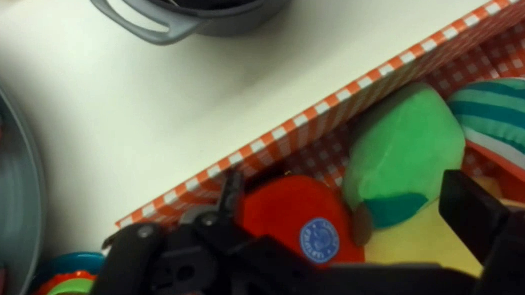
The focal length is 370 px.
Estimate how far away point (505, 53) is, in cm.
23.5
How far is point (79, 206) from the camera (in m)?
0.25
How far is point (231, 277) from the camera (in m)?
0.10
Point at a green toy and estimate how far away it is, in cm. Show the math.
Pixel: (409, 143)
Edge pixels: (344, 193), (456, 120)
Size in the image = sqrt((456 - 344)**2 + (193 - 120)**2) = 134 px
Physical size ~ 7.3 cm
Distance from the camera = focal length * physical size / size in the image = 370 * 7.3 / 134 = 20.2 cm
